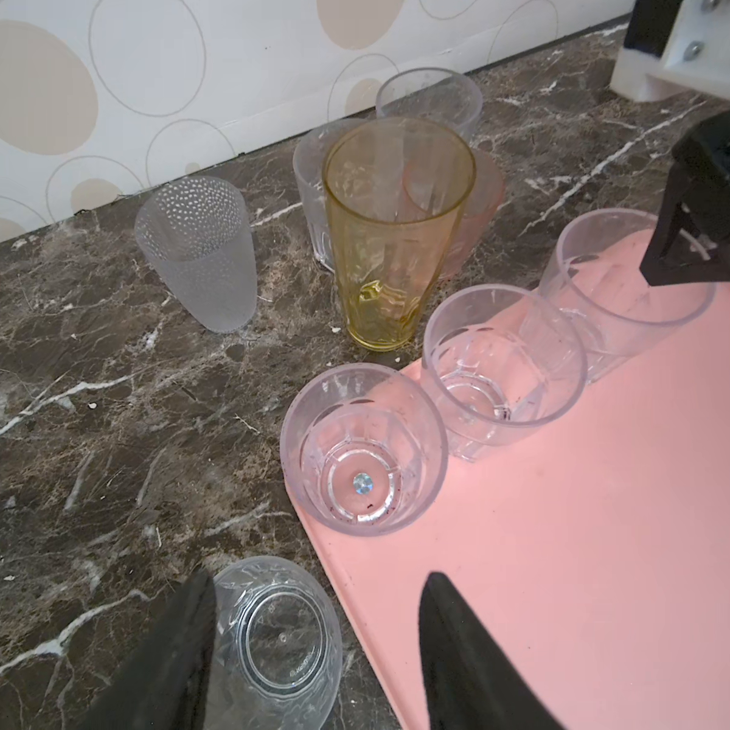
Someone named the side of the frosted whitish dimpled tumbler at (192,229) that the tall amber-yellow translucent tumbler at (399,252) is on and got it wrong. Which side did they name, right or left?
left
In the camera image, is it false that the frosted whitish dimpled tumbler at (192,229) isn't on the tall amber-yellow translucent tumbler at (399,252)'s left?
yes
